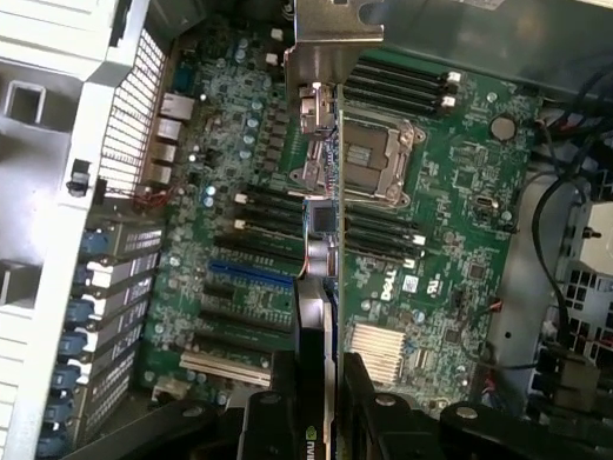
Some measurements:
Need depth of the point at (407, 306) from the camera. Answer: about 397 millimetres
How far away does the point at (428, 105) sit from the point where this was shot? Answer: about 388 millimetres
Range to the point at (146, 173)? Answer: about 355 millimetres
Give me the range from the camera to the point at (67, 205). Answer: about 233 millimetres
Along the viewing direction, how far away is the point at (75, 48)? Answer: about 390 millimetres
how much farther is the point at (30, 234) compared to the point at (55, 251) Answer: about 159 millimetres
